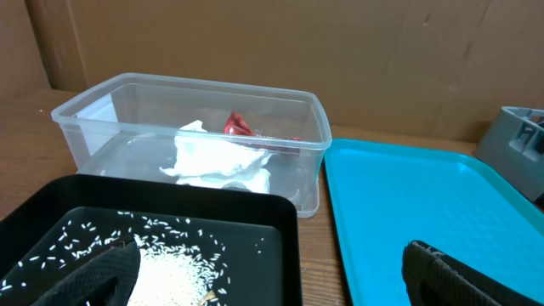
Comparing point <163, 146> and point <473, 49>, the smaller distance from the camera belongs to point <163, 146>.
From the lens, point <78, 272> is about 0.067 m away.
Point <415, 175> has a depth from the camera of 0.468 m.
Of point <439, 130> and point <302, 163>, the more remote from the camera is point <439, 130>.
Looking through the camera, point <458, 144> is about 0.612 m away.
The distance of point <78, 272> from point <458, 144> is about 0.717 m.
